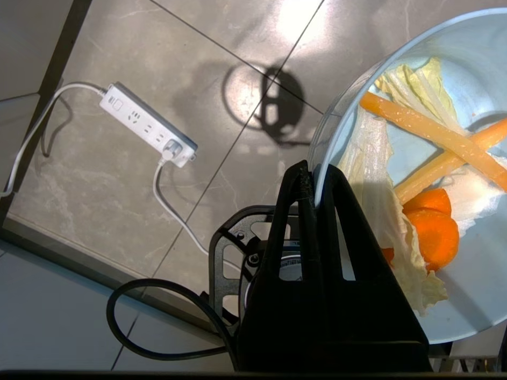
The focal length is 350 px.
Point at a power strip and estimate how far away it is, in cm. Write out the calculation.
Position in the image: (121, 104)
Edge pixels: (106, 92), (192, 160)
Span in pixels = √((192 − 106)² + (160 − 92)²) = 110 px
Real span ≈ 21.7 cm
Distance from the camera = focal length × real span ÷ span in pixels = 350 × 21.7 ÷ 110 = 69.0 cm
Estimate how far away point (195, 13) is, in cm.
67.8
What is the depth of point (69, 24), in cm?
67.6
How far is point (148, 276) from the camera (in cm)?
92.9
